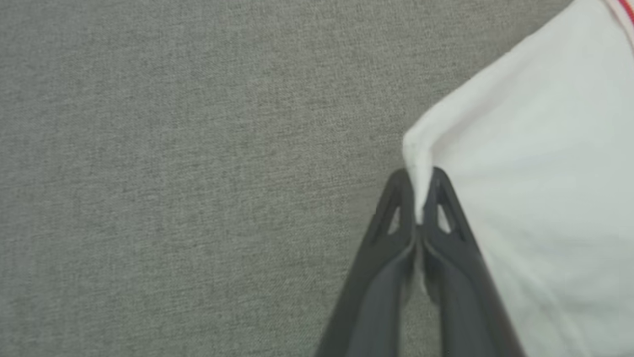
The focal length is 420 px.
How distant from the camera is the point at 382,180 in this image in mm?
170

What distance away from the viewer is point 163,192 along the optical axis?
187 millimetres

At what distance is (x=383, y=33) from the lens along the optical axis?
18.9 cm

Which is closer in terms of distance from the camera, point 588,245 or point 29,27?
point 588,245

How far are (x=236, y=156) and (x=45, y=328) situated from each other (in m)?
0.098

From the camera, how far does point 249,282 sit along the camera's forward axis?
171 mm

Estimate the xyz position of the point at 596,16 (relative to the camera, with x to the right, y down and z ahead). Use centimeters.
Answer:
(10.7, -6.3, 13.7)

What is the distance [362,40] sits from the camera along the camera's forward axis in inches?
7.47

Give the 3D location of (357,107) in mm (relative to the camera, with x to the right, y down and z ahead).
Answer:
(18, -31, 181)

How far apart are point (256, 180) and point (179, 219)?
0.113ft

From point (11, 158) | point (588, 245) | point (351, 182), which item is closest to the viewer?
point (588, 245)

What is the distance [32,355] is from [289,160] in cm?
12.2

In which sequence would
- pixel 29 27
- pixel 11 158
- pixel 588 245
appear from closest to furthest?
pixel 588 245, pixel 11 158, pixel 29 27

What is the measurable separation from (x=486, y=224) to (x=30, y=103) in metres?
0.210

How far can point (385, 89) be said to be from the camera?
181mm

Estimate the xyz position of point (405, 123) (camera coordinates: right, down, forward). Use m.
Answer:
(0.038, -0.024, 0.175)

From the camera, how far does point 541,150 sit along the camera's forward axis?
12.2cm

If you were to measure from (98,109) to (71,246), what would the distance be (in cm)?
6.1

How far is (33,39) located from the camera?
225 mm

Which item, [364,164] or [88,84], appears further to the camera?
[88,84]

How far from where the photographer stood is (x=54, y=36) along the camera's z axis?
8.76 inches

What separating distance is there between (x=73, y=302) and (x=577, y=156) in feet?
0.648

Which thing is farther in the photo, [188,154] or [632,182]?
[188,154]
